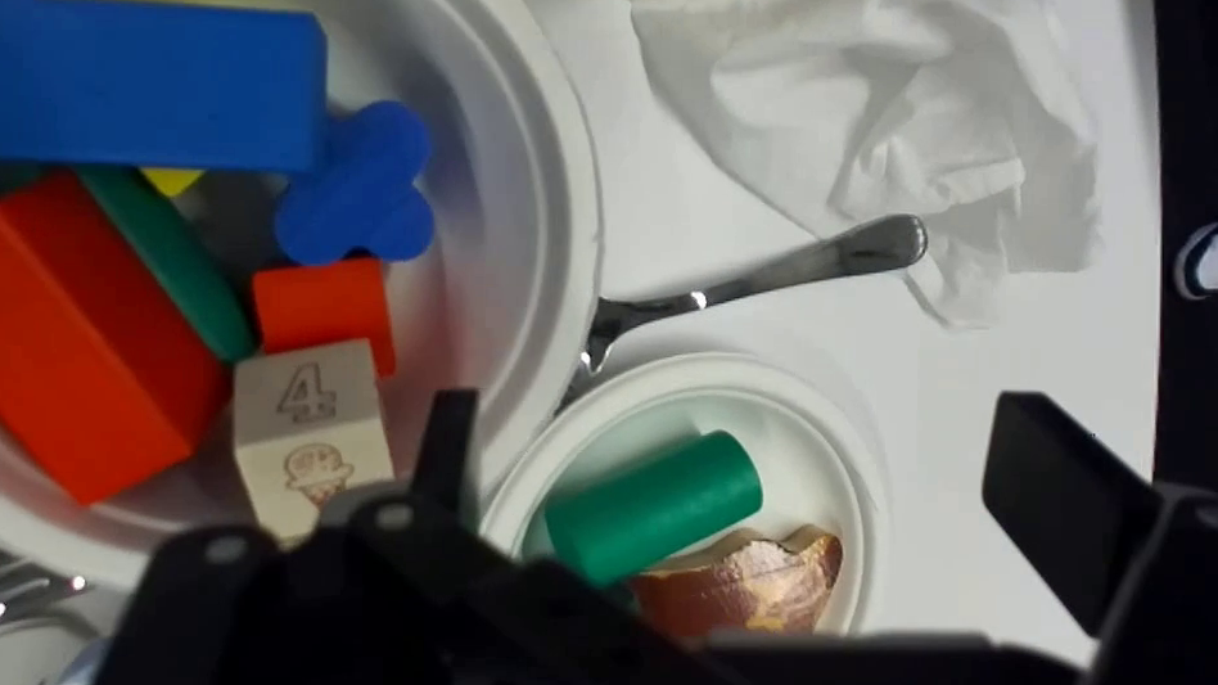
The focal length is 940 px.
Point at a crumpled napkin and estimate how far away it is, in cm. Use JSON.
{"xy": [880, 86], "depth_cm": 28.8}
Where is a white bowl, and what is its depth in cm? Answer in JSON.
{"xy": [567, 202], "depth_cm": 21.8}
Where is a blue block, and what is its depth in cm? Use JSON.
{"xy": [143, 82], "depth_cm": 16.7}
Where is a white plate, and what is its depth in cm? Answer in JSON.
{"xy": [739, 372], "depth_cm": 29.4}
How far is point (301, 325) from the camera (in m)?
0.218
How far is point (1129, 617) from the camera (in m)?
0.091
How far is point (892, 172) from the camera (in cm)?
30.2
